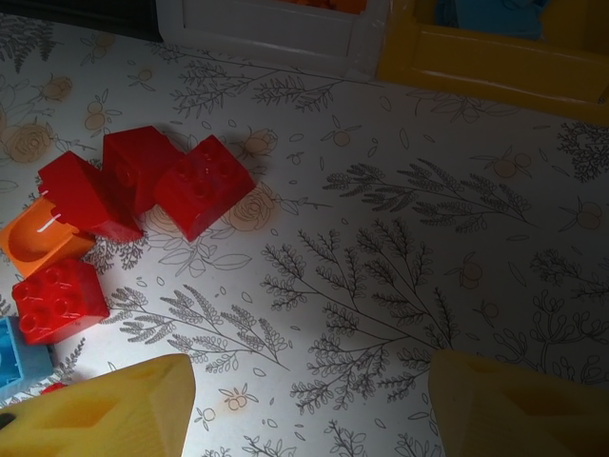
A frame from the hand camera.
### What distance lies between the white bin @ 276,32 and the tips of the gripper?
~6.6 inches

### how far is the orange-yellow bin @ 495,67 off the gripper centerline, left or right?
3.5 inches to the right

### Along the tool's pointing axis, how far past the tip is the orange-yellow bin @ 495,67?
~4.7 inches

